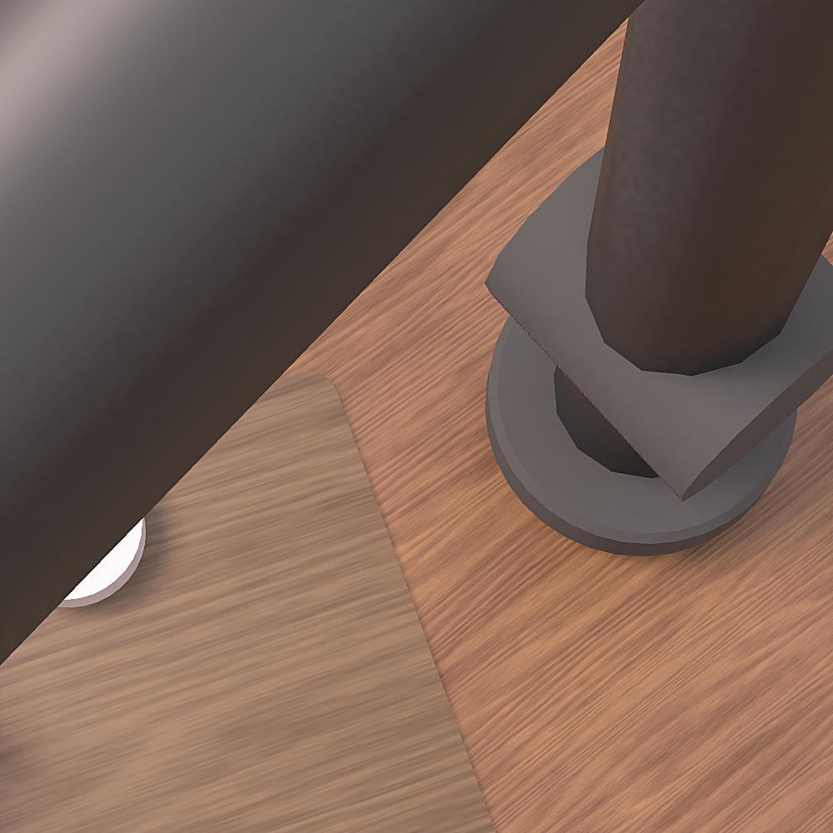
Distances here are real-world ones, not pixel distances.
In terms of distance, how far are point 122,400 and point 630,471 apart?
71.0cm

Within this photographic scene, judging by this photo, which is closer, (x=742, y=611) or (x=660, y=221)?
(x=660, y=221)

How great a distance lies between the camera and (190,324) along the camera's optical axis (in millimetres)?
347

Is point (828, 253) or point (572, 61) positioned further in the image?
point (828, 253)

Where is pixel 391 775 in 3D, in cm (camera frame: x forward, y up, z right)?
(104.3, -16.3, -1.1)

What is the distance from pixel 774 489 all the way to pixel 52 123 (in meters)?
0.786

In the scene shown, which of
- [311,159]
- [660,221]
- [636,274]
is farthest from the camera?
[636,274]

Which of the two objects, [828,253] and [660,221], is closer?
[660,221]

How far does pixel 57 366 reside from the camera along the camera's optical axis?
0.342 meters

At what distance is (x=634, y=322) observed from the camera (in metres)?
0.851

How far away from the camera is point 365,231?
1.158 ft

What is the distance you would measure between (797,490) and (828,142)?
0.461 m

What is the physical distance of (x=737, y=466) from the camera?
1.052m

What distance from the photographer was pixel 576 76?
1139mm

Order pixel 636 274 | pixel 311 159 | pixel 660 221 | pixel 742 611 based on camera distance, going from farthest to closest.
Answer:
1. pixel 742 611
2. pixel 636 274
3. pixel 660 221
4. pixel 311 159

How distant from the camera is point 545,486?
104.7 centimetres

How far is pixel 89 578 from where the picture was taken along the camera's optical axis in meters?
1.045

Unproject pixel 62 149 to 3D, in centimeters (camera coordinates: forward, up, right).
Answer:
(33.5, 3.9, -5.1)

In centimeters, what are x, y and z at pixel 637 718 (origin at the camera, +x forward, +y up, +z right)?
(105.5, -13.8, 10.1)

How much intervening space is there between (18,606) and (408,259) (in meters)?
0.753

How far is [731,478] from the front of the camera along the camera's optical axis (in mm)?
1050

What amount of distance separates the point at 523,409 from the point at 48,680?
24.9 cm

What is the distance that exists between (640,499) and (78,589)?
0.257 m
